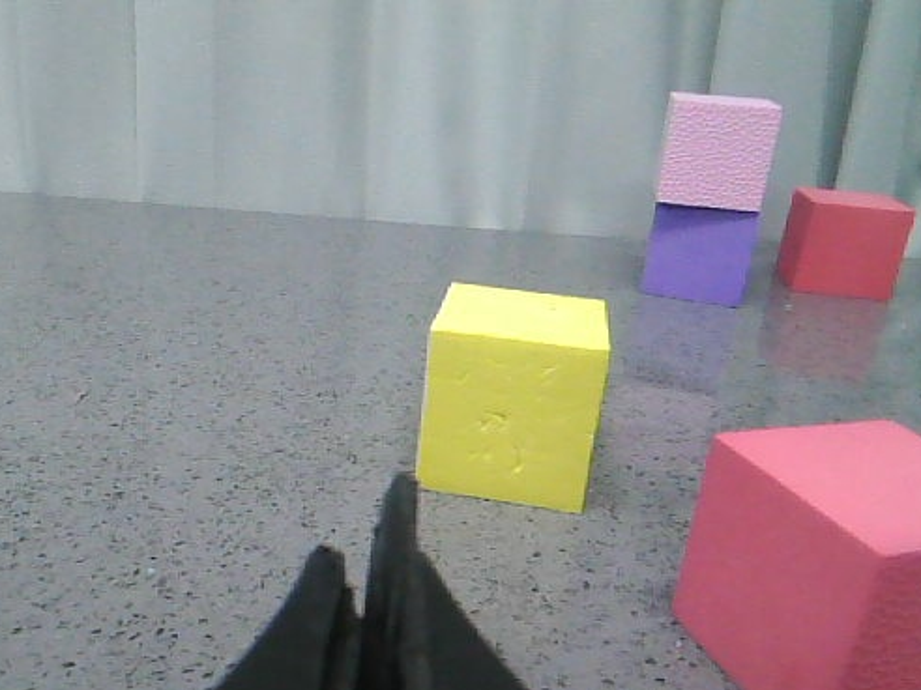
Q: Can you estimate how wide the yellow cube actually is? (in inches) Roughly is fine.
A: 2 inches
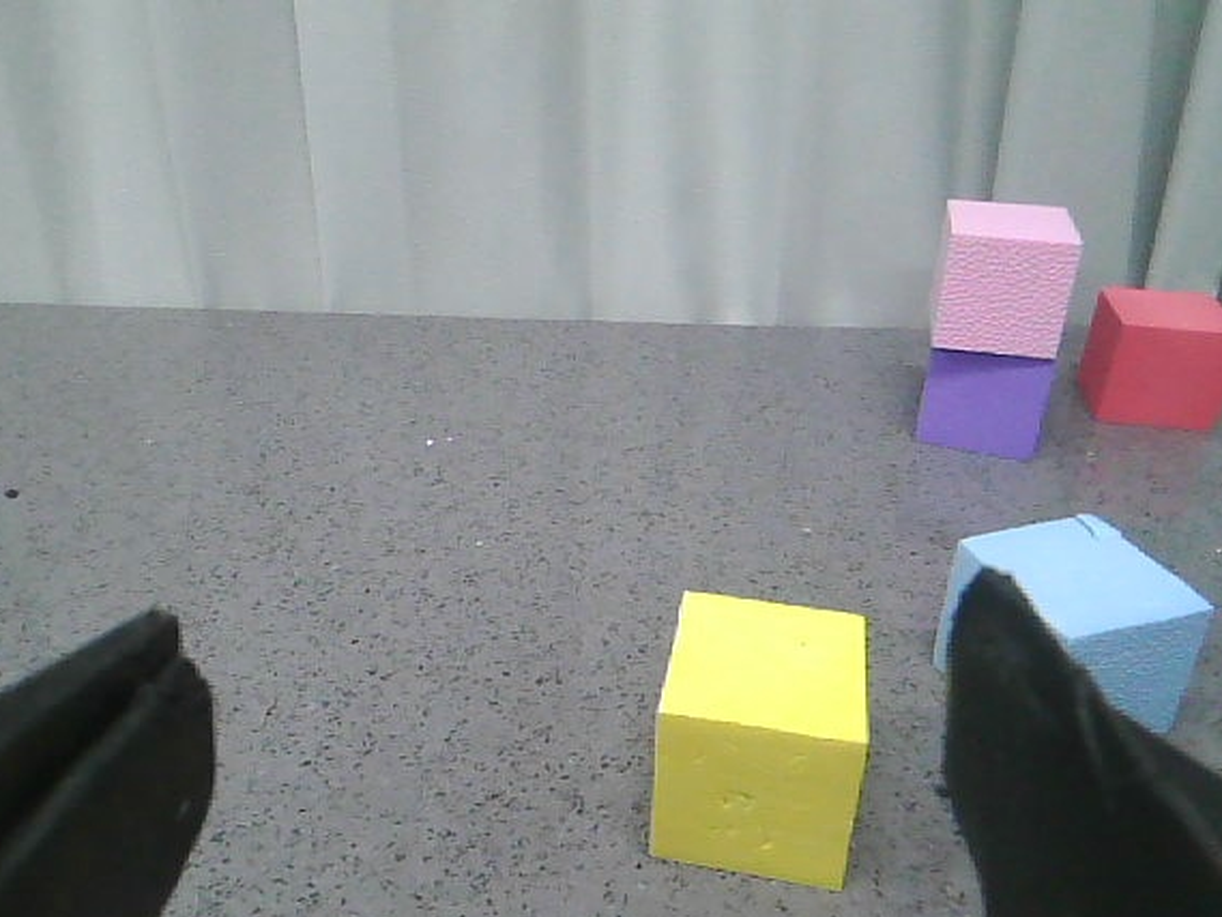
Q: Can you estimate how wide the block @ x=763, y=718 actually is? (in inches) Roughly is fine.
A: 2 inches
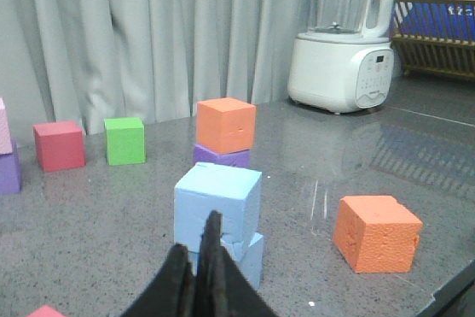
Q: Can you estimate how wide the orange block @ x=225, y=120 actually is?
A. 6 inches
B. 10 inches
C. 3 inches
D. 2 inches
A: C.
